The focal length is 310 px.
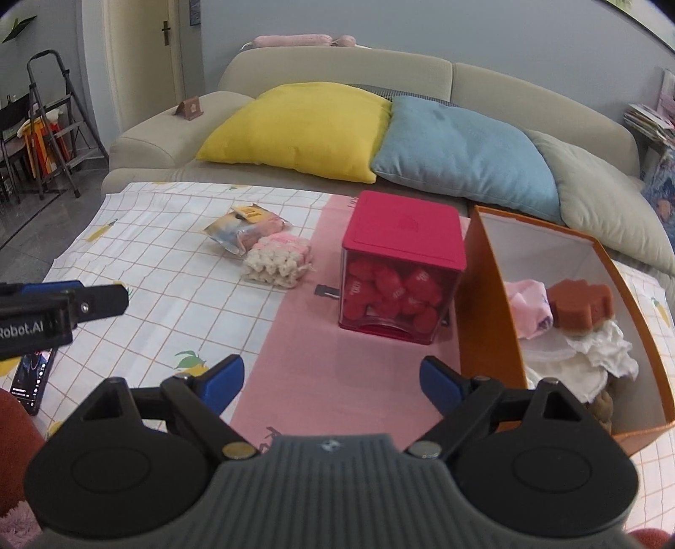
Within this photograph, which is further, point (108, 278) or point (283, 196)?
point (283, 196)

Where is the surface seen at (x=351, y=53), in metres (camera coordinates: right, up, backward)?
(0.073, 0.948, -1.042)

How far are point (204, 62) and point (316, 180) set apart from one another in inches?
52.49

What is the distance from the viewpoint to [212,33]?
45.46 inches

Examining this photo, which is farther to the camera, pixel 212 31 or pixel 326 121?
pixel 212 31

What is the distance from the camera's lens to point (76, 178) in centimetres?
173.2

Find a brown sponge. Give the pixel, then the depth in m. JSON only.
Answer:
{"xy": [580, 304], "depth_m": 0.268}

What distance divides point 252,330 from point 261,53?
1320 mm

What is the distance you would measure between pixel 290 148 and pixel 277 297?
1.191 ft

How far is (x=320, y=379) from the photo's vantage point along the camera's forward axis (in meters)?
0.320

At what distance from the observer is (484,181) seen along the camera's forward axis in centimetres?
54.5

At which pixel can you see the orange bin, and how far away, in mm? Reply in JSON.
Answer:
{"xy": [485, 304], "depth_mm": 290}

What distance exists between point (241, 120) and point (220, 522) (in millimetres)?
785

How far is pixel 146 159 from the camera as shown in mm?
749

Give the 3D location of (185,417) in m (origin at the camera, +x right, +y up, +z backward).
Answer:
(-0.036, -0.032, -0.066)

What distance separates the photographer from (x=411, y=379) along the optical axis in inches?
12.63

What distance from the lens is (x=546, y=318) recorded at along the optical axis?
27.6 centimetres

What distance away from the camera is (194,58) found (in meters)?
2.089

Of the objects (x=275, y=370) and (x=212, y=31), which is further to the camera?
(x=212, y=31)
